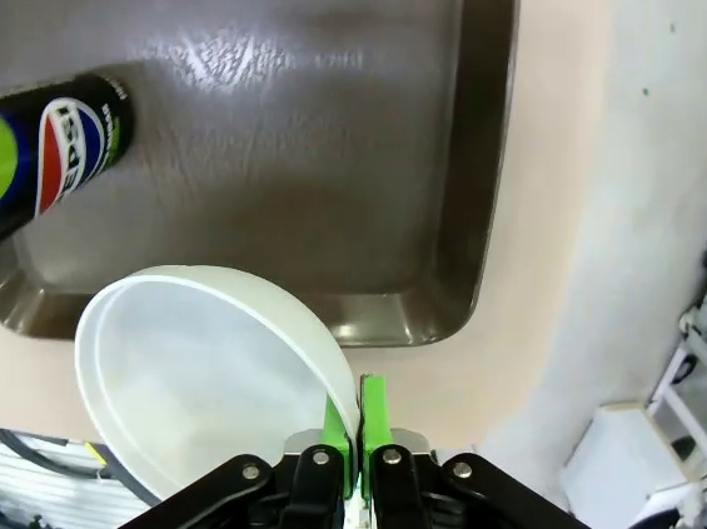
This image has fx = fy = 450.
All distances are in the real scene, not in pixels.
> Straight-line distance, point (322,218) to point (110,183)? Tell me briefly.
11.3 cm or so.
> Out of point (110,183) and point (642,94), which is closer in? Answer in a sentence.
Point (110,183) is nearer.
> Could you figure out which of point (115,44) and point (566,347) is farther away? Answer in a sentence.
Point (566,347) lies farther out.
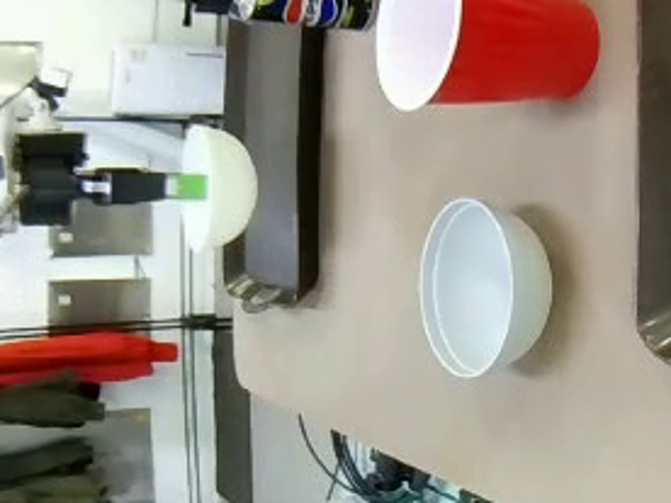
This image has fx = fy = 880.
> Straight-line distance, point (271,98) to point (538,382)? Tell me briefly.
56.6 cm or so.
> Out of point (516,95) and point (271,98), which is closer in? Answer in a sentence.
Point (516,95) is nearer.
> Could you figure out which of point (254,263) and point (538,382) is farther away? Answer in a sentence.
Point (254,263) lies farther out.
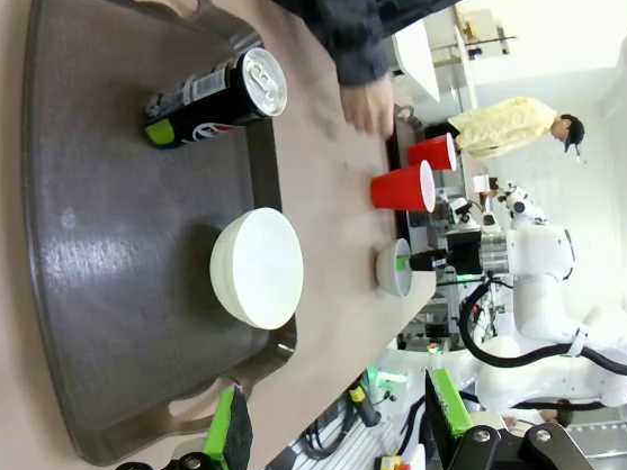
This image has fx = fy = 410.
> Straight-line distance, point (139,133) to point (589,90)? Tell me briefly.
440.3 cm or so.
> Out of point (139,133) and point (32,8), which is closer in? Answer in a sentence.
Point (32,8) is nearer.
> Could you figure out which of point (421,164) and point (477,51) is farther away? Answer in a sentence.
Point (477,51) lies farther out.
